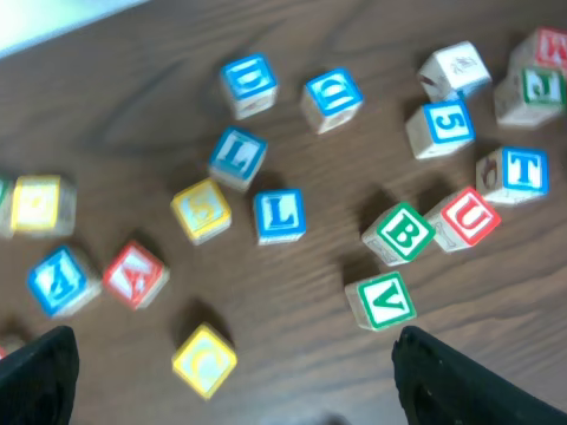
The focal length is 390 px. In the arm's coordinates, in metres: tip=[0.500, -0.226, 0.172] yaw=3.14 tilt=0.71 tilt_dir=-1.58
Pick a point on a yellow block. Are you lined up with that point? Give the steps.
Yellow block: at (204, 360)
Going straight down, the gripper lands at: (230, 326)
Gap right in the image ≈ -0.015 m
Gap up in the image ≈ -0.019 m
Image right, in the arm's axes = (cos(yaw), sin(yaw)) = (cos(3.14), sin(3.14)) = (-1.000, 0.002)
Image up, in the arm's axes = (-sin(yaw), cos(yaw)) = (-0.002, -1.000)
Move = gap right × image right + gap up × image up = -0.015 × (-1.000, 0.002) + (-0.019) × (-0.002, -1.000) = (0.015, 0.019) m
Goal = tip + move = (0.500, -0.226) + (0.015, 0.019) = (0.515, -0.207) m
Distance to move = √(0.015² + 0.019²) = 0.024 m
Lined up (within 0.02 m)? 0.024 ≥ 0.02, so no
